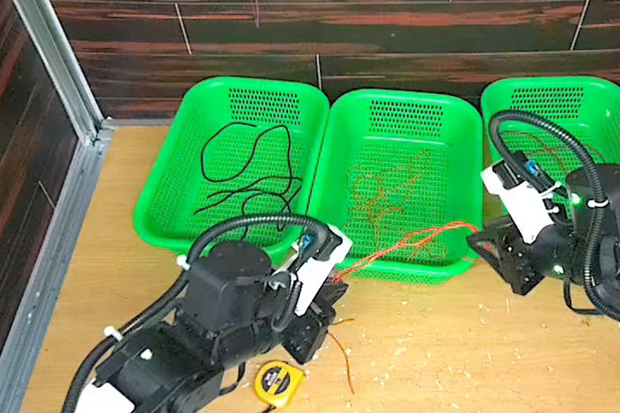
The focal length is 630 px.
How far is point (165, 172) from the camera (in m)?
1.04
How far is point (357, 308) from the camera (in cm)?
98.8
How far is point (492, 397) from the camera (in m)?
0.89
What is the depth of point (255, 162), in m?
1.16
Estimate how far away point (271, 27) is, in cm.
106.3
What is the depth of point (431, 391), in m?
0.90
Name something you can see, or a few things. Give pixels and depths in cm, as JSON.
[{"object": "black cable", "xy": [248, 188], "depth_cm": 112.0}, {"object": "yellow tape measure", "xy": [278, 383], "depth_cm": 88.5}]
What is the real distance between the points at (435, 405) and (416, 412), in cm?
2.7
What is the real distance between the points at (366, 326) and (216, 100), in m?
0.51
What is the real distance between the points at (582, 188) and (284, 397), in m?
0.52
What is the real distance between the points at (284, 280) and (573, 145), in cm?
32.0
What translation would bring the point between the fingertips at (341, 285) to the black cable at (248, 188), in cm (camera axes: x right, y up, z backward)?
-17.8, 11.3, -37.6
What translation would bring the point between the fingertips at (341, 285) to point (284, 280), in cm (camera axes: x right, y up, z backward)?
-5.8, 1.8, 8.0
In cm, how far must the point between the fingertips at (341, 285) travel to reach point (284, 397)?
23.8
